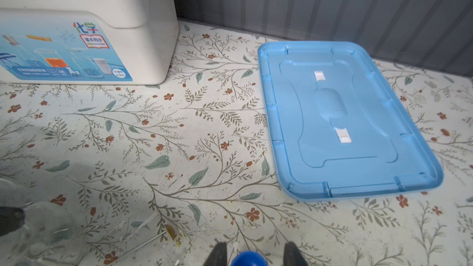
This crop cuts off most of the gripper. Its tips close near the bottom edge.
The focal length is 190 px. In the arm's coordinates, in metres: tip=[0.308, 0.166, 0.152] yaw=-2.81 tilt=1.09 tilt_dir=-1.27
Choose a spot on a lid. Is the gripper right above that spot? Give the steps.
Lid: pixel (352, 148)
Where the gripper would land: (253, 252)
Error right in the image ≈ 0.161 m
Error up in the image ≈ 0.151 m
Image right, in the arm's axes = (cos(yaw), sin(yaw)) = (cos(-2.81), sin(-2.81)) = (-0.946, -0.326)
Image up, in the arm's axes = (-sin(yaw), cos(yaw)) = (0.326, -0.946)
Move = error right × image right + error up × image up = 0.161 × (-0.946, -0.326) + 0.151 × (0.326, -0.946) = (-0.103, -0.195) m
Goal = tip + move = (0.308, 0.166) + (-0.103, -0.195) = (0.205, -0.029) m
Length of the move = √((-0.103)² + (-0.195)²) = 0.221 m
Lined up (within 0.02 m)? 0.221 ≥ 0.02, so no
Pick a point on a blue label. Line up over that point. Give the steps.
Blue label: pixel (61, 49)
Where the gripper would land: (253, 252)
Error right in the image ≈ -0.273 m
Error up in the image ≈ 0.252 m
Image right, in the arm's axes = (cos(yaw), sin(yaw)) = (cos(-2.81), sin(-2.81)) = (-0.946, -0.326)
Image up, in the arm's axes = (-sin(yaw), cos(yaw)) = (0.326, -0.946)
Move = error right × image right + error up × image up = -0.273 × (-0.946, -0.326) + 0.252 × (0.326, -0.946) = (0.340, -0.149) m
Goal = tip + move = (0.308, 0.166) + (0.340, -0.149) = (0.648, 0.017) m
Length of the move = √(0.340² + (-0.149)²) = 0.371 m
Lined up to begin with (within 0.02 m)? 0.371 ≥ 0.02, so no
